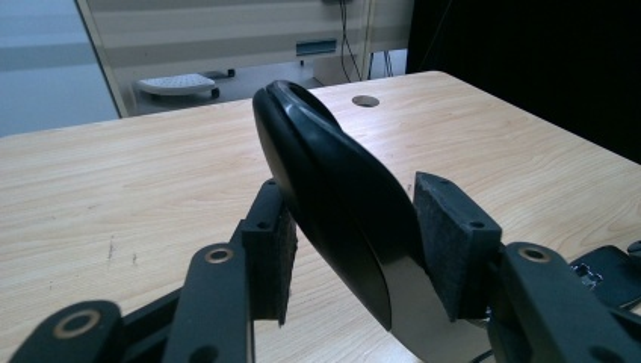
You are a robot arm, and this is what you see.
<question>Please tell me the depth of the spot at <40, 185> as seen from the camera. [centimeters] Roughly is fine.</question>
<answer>That's 37cm.</answer>
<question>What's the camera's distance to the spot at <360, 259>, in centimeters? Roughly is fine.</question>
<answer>About 8cm.</answer>
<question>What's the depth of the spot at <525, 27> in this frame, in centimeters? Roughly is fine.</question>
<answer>About 124cm from the camera.</answer>
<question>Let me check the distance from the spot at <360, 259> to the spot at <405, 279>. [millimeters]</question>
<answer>Close to 14mm.</answer>
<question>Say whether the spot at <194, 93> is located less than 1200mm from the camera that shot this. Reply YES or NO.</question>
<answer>NO.</answer>
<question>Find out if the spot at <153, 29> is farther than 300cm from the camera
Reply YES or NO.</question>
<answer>NO.</answer>
